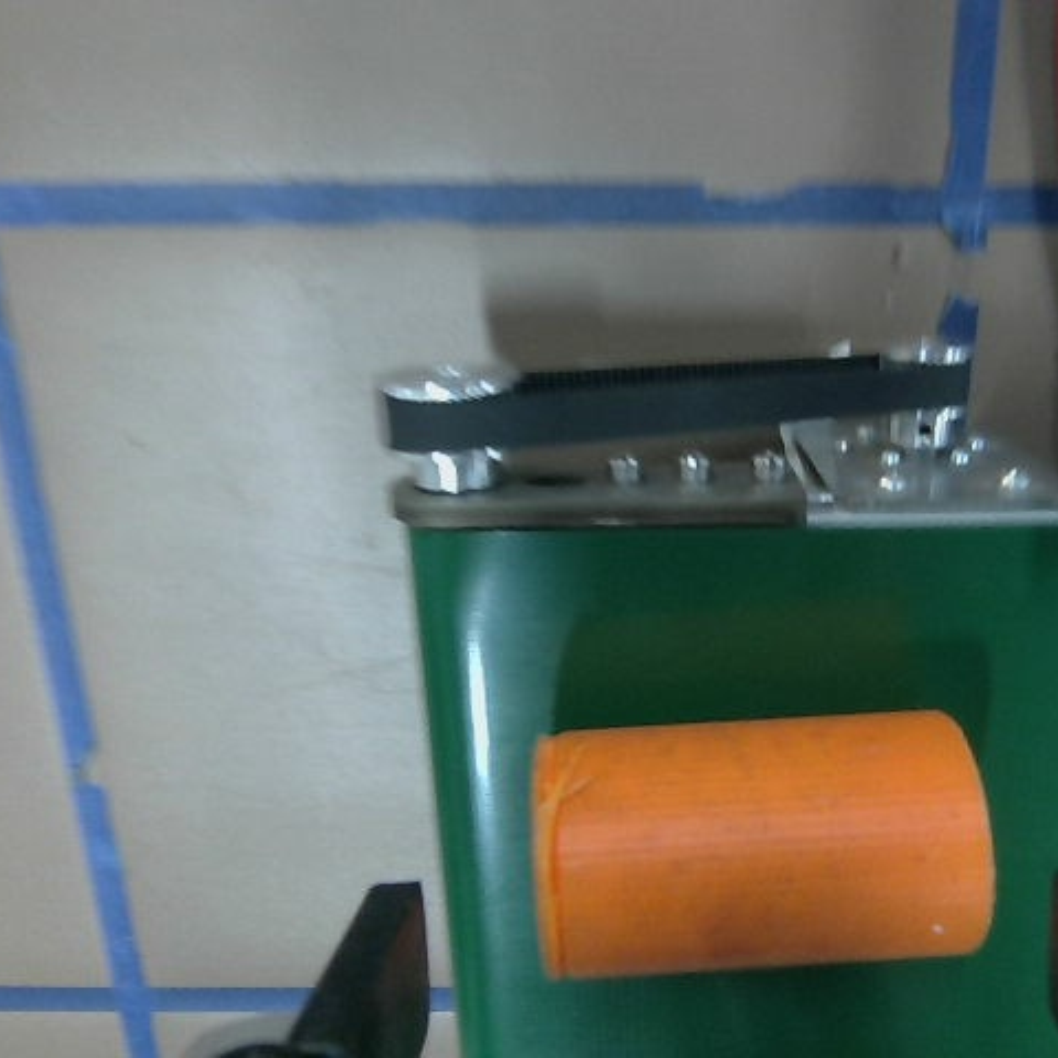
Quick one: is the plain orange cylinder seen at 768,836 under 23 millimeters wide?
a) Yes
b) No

b

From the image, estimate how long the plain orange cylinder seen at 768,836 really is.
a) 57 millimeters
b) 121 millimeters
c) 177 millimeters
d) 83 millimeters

d

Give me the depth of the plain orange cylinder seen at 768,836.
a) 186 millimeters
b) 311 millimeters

a

